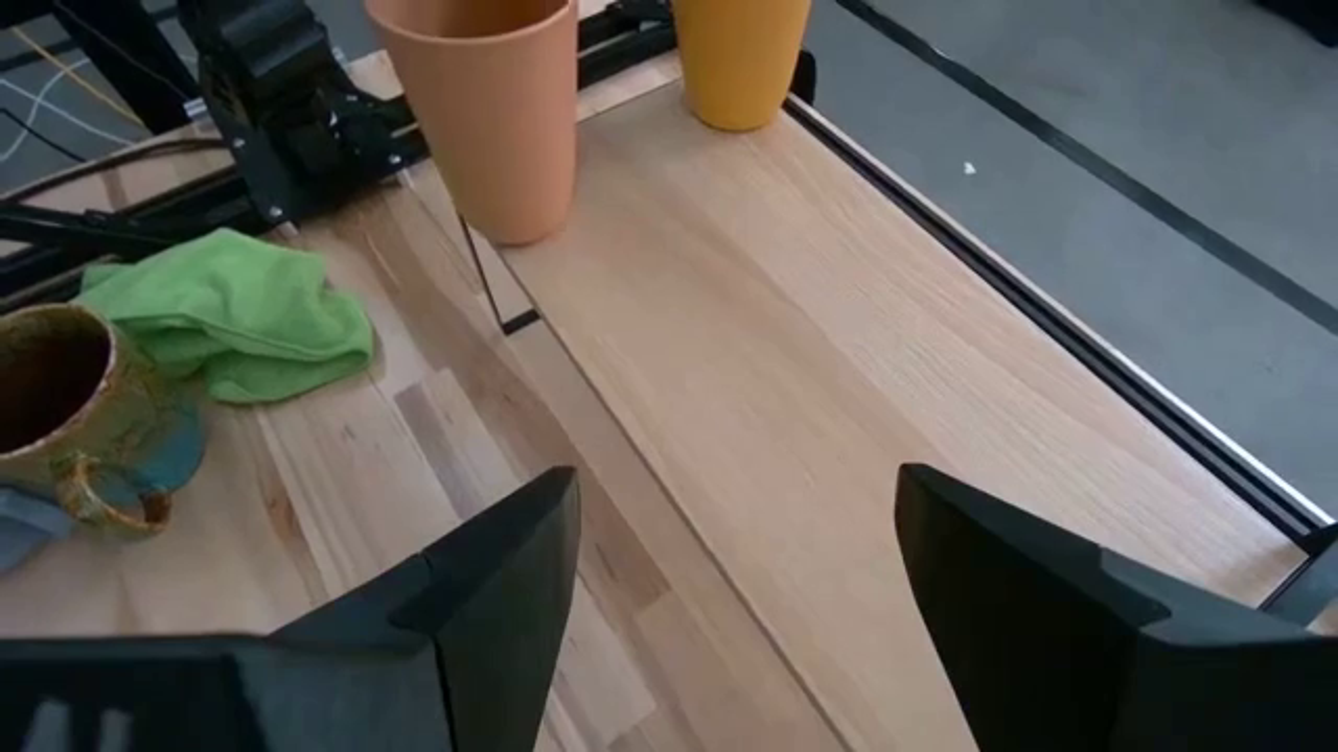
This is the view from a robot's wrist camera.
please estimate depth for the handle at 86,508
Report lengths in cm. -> 36.6
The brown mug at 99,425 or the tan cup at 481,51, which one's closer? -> tan cup
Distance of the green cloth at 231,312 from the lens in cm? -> 49.8
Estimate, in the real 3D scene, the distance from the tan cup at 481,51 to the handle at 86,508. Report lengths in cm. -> 33.2
